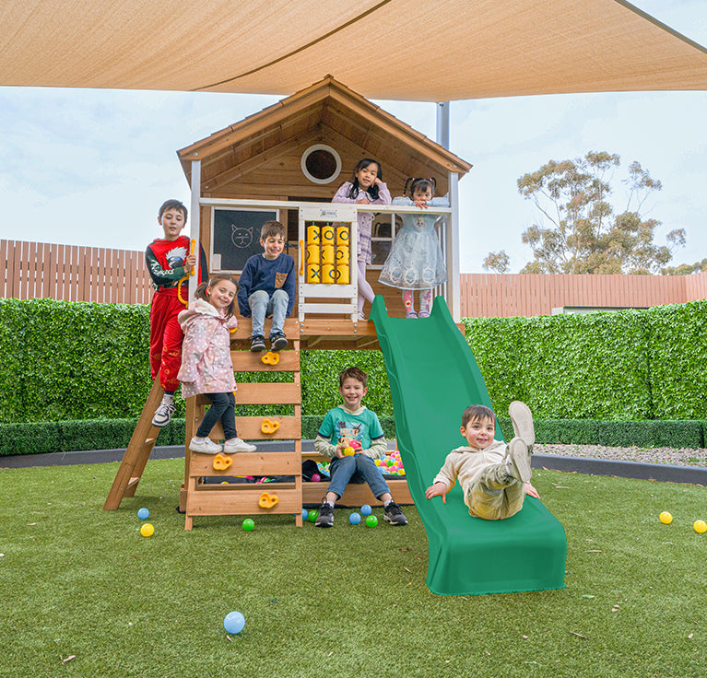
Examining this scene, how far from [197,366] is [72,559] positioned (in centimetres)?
171

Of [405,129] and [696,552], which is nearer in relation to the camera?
[696,552]

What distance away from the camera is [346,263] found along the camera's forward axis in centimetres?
599

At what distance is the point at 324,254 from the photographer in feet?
19.4

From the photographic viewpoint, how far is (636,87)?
7.33 metres

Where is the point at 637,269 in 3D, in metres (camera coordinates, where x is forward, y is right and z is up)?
(30.81, 14.57, 3.57)

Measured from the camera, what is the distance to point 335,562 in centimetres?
369

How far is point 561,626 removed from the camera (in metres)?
2.68

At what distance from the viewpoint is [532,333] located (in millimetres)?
11336

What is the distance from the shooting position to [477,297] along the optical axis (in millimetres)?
21188

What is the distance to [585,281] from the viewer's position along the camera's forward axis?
75.5 ft

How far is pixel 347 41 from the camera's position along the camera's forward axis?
21.6ft

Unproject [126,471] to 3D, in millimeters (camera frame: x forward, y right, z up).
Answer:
(5320, -2010, -1172)

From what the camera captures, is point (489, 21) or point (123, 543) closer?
point (123, 543)

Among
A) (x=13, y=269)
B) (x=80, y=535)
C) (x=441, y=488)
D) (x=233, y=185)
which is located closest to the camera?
(x=441, y=488)

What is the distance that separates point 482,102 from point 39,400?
44.8 meters

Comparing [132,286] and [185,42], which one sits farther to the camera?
[132,286]

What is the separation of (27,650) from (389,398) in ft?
30.7

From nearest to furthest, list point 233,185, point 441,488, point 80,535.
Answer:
point 441,488
point 80,535
point 233,185

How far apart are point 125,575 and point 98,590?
27 cm

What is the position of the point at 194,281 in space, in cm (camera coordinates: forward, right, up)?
(573, -152, 55)

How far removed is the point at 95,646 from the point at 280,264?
12.8ft

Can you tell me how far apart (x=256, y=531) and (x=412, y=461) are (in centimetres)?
136
